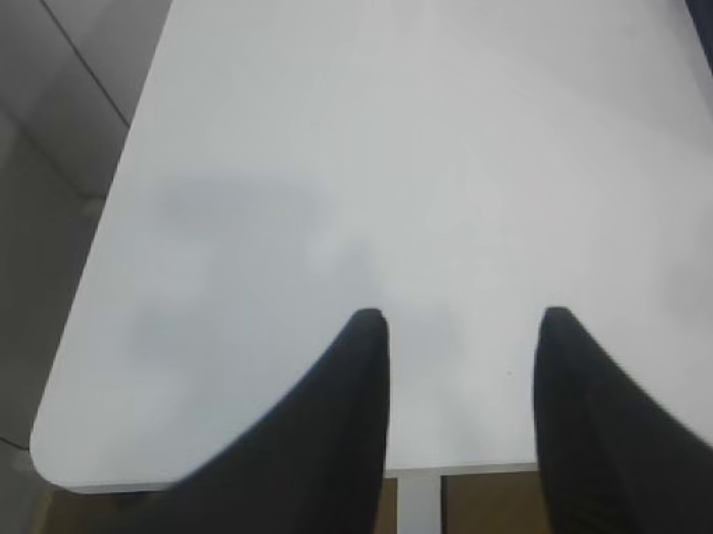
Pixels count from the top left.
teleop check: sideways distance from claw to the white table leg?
Left 19 mm.
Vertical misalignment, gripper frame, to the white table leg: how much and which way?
Down 191 mm.
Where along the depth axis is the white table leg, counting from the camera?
342 mm.
